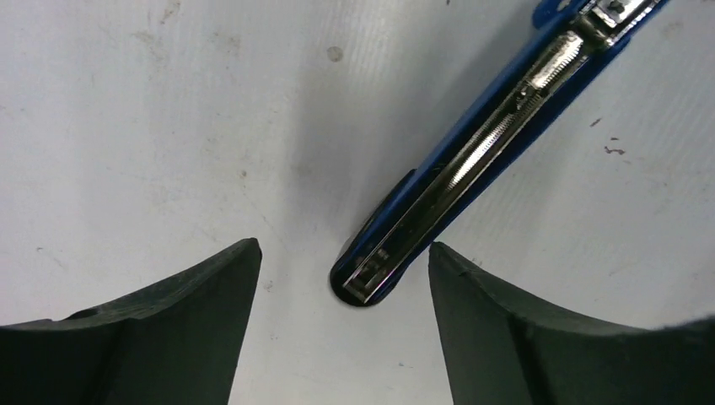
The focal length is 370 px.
What's the spacing between the jaw tips and the blue stapler? Use a full sentence. From the end effector fingertips to the blue stapler it is 4.6 inches.
